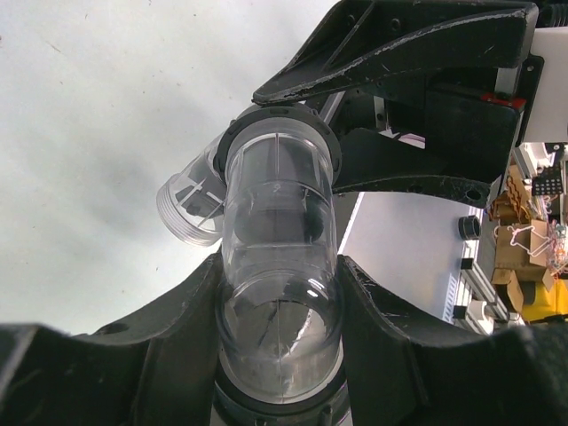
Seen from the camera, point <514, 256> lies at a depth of 3770 mm.
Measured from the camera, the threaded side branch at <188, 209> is 218 mm away.
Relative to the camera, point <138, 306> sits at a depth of 298 mm.
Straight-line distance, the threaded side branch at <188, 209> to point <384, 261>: 427 mm.
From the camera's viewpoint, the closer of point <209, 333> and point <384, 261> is point <209, 333>.
